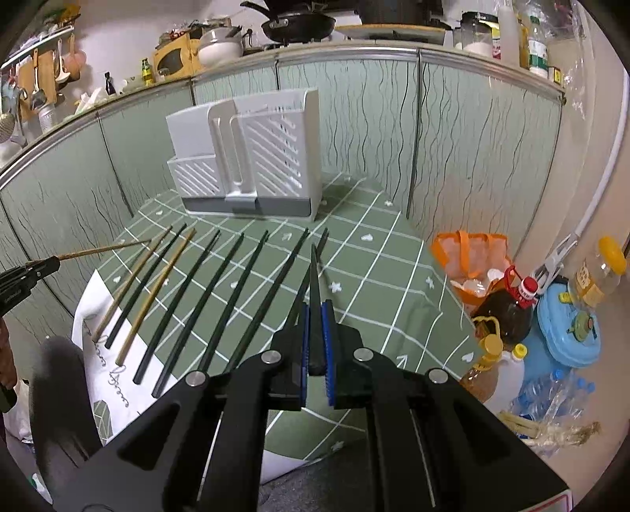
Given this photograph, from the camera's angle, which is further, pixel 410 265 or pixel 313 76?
pixel 313 76

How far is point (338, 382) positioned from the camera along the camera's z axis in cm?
7.0

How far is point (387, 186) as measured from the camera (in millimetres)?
725

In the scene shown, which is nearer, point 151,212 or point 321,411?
point 321,411

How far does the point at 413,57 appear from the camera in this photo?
43.5 centimetres

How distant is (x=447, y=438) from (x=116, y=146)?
99.6 cm

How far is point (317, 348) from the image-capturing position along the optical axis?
9.4 cm

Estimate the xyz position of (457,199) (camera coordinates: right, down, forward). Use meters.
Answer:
(0.432, -0.155, 0.620)

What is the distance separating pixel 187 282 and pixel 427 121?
2.153 feet

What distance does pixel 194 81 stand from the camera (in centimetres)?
74.3

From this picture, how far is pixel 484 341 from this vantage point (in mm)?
294

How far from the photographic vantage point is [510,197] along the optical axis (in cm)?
52.2

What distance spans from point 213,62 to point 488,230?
3.778ft

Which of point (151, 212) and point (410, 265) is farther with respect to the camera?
point (151, 212)

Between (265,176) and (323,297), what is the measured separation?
180mm

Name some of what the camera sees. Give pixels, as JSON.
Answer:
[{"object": "dark chopstick", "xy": [315, 291]}]

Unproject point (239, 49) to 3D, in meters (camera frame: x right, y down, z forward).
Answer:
(-0.290, -0.802, 0.674)

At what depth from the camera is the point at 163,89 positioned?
65.6cm
